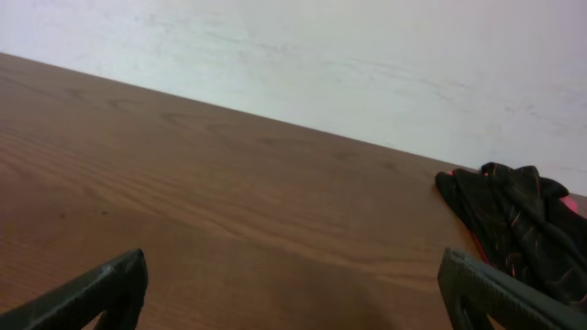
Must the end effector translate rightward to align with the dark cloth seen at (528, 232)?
yes
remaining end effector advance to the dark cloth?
about 23.6 centimetres
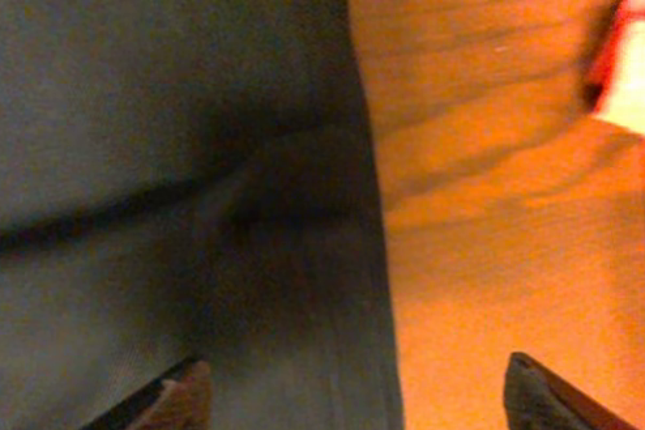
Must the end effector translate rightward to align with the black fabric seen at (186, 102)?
no
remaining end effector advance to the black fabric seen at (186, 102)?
about 6.6 centimetres
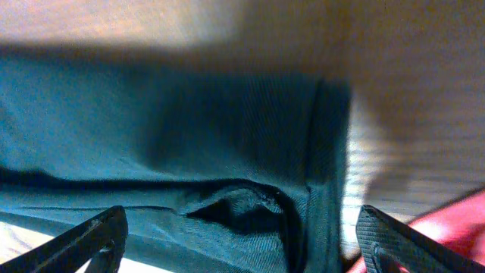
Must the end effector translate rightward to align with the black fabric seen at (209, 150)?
no
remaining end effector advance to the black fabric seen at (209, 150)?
about 2.2 centimetres
